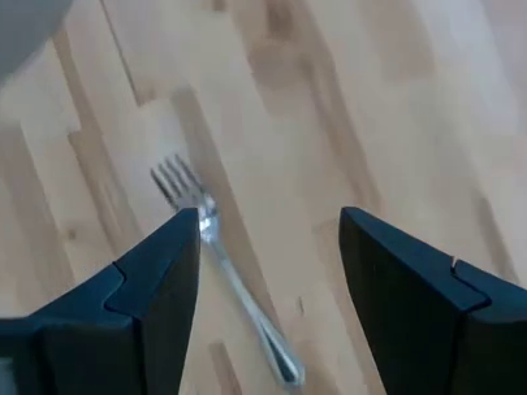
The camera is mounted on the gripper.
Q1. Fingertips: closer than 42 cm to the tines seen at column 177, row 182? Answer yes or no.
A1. yes

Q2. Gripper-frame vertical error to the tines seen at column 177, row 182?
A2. 7.1 cm down

